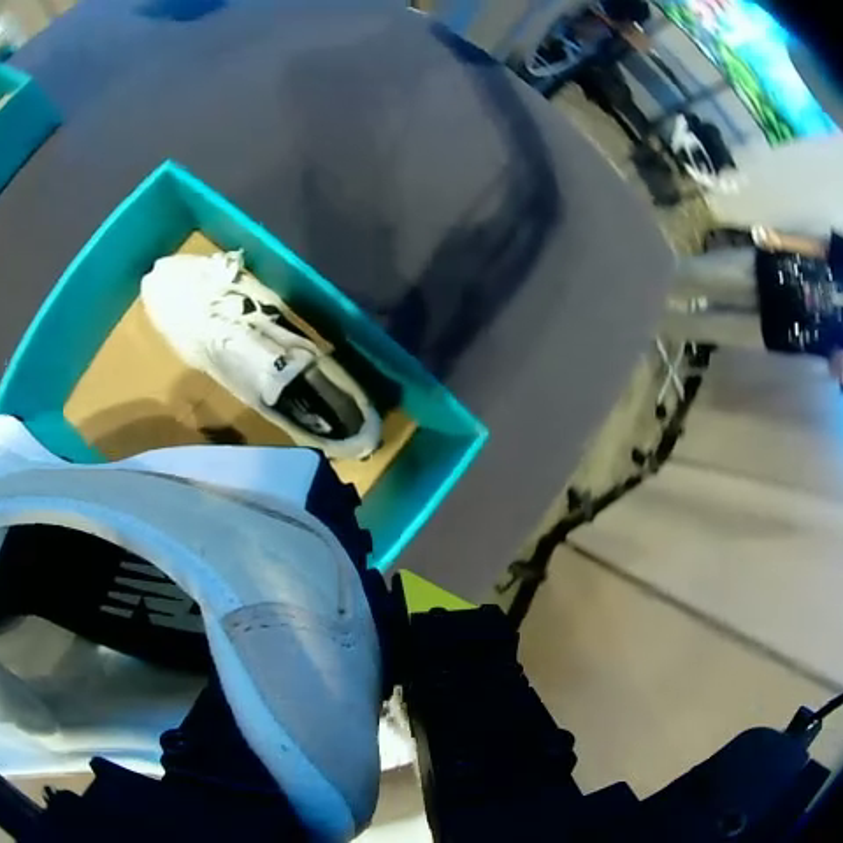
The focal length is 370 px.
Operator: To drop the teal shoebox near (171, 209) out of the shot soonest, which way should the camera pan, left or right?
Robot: Right
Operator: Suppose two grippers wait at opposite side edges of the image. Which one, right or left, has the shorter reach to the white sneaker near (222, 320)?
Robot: Left
